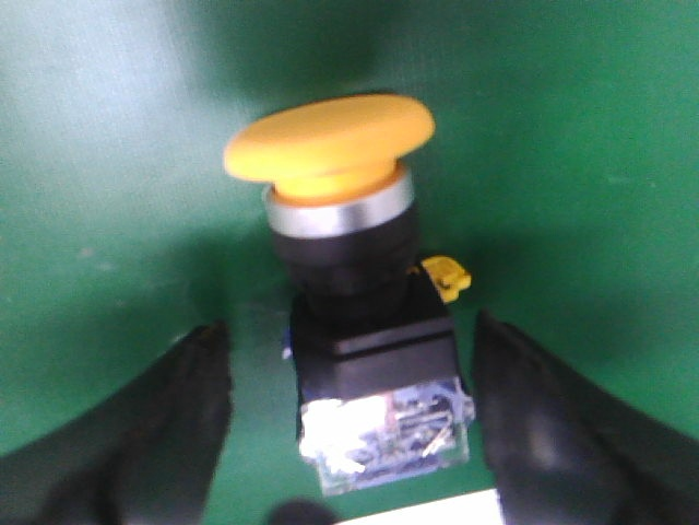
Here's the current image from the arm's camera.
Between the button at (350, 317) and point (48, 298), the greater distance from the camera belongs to point (48, 298).
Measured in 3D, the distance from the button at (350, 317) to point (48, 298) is 0.07 m.
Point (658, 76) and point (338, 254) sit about 0.08 m from each other.
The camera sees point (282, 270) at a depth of 0.13 m.
